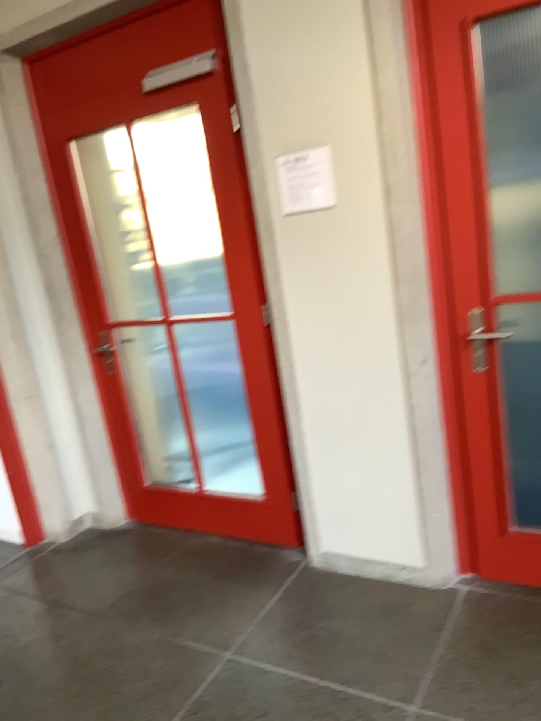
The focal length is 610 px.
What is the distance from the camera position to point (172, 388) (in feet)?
9.88

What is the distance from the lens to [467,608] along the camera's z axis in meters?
2.22

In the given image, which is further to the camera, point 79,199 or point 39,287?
point 39,287

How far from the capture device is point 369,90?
201 cm

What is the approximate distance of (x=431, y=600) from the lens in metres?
2.31

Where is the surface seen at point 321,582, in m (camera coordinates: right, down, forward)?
(0.21, 0.93, 2.52)

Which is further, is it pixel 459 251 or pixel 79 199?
pixel 79 199

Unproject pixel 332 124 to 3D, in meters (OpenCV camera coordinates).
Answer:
(0.21, -0.81, 2.10)

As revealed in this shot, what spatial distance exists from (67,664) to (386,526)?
4.33ft

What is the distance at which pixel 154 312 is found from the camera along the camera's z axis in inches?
127

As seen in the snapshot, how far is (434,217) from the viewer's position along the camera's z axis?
2.11m

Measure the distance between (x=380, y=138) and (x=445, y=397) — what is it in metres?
0.93

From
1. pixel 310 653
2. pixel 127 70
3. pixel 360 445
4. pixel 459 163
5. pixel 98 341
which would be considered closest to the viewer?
pixel 459 163

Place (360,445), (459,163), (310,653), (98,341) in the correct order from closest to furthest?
(459,163) → (310,653) → (360,445) → (98,341)

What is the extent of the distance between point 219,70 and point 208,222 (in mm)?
582

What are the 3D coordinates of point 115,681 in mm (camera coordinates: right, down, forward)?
(-550, 1140, 2141)

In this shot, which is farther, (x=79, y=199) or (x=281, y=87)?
(x=79, y=199)

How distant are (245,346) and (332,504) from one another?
0.76 meters

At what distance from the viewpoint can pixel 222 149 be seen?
2416mm

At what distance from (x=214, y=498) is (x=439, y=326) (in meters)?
1.45

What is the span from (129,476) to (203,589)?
87cm

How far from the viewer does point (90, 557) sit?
9.84 feet

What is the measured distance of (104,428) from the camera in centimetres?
315
